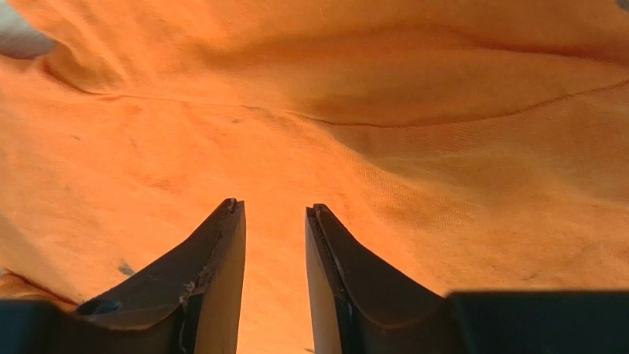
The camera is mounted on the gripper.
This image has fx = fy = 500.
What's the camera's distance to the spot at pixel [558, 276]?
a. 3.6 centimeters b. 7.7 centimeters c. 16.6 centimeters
c
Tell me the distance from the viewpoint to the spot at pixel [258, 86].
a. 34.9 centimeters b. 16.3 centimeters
b
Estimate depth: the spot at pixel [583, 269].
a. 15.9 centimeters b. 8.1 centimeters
a
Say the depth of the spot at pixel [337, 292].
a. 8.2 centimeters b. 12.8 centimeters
a
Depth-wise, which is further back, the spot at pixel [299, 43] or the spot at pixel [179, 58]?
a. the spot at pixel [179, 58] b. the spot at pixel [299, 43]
a
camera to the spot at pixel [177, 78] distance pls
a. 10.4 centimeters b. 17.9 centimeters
b
